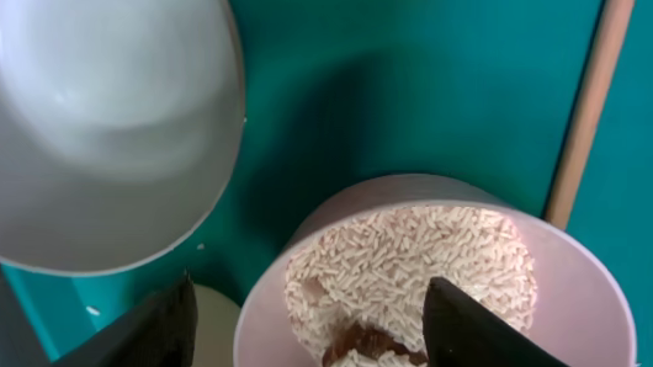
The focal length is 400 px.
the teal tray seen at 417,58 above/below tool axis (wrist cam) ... up: 43 mm
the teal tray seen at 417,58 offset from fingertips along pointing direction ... 67 mm
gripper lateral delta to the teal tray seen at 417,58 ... right: 37 mm
